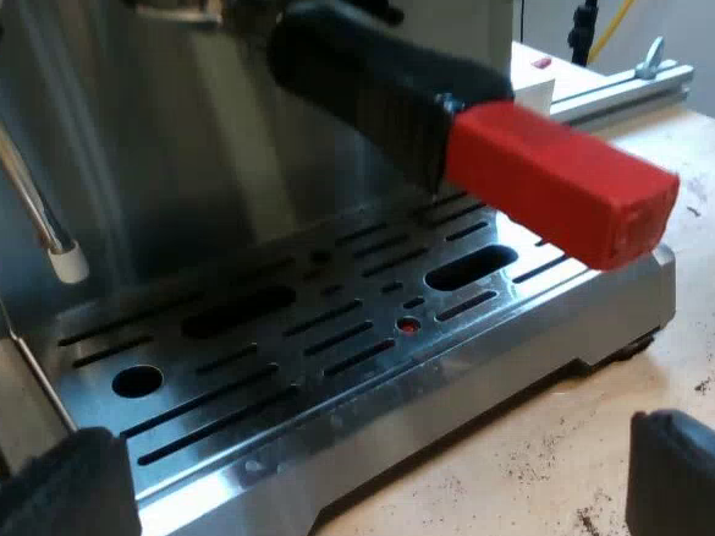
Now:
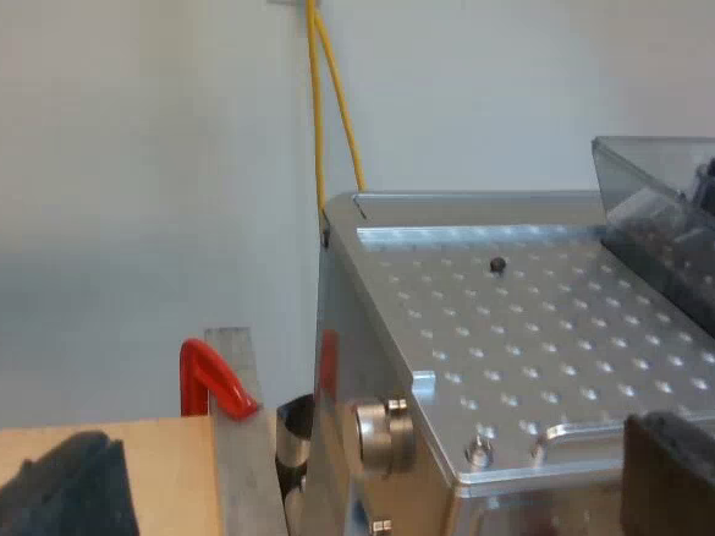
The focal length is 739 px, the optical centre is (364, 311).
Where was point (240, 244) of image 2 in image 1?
out of view
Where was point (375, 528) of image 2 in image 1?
out of view
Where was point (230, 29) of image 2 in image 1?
out of view
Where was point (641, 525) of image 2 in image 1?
on the gripper
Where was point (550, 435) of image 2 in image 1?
out of view
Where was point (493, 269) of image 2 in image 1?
out of view
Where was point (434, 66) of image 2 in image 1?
out of view
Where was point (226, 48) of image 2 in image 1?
out of view
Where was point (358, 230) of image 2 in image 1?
out of view
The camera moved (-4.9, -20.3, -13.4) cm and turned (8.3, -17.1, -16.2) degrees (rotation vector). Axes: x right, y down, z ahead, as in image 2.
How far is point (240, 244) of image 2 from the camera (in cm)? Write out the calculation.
Match in image 1: out of view, so can't triangulate
Depth by eye ≈ 98.6 cm
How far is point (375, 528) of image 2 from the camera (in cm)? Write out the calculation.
Match in image 1: out of view, so can't triangulate
Depth by eye ≈ 35.0 cm
